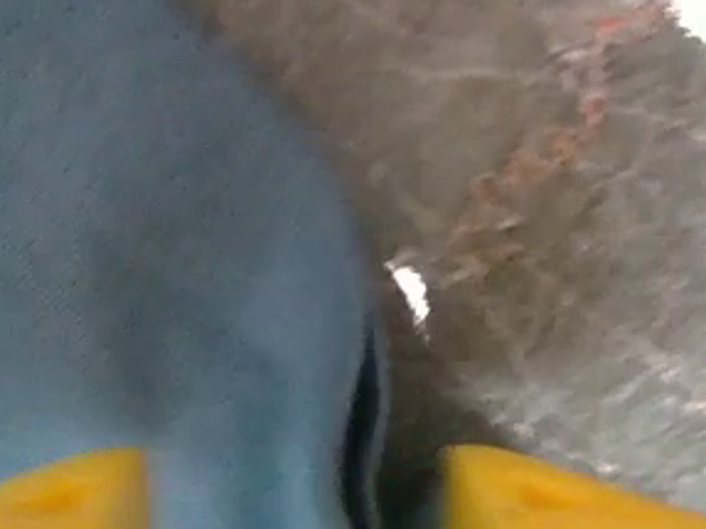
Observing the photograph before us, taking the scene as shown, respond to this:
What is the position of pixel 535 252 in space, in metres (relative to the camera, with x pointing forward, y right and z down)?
(0.101, 0.019, -0.001)

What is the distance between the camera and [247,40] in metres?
0.089

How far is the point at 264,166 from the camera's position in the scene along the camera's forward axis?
0.094 meters

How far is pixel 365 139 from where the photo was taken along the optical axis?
0.094m

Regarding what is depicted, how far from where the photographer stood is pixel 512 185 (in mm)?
97

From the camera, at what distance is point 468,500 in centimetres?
8.9

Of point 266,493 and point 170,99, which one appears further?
point 266,493

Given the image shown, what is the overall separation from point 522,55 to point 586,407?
4.1cm

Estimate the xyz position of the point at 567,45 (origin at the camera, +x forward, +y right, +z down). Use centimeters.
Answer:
(9.0, 2.0, -2.1)

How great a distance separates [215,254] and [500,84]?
0.033m

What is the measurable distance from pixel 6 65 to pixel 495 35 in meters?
0.046

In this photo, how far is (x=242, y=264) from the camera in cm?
9.8

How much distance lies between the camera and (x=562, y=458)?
0.114 meters

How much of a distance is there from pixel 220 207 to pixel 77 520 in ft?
0.106

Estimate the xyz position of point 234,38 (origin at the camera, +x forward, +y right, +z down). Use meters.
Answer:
(0.089, -0.011, -0.021)

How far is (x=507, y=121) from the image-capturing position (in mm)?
94

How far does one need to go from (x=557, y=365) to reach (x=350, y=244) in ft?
0.090

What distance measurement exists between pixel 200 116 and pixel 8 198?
0.021 metres

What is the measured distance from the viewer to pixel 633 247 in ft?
0.329
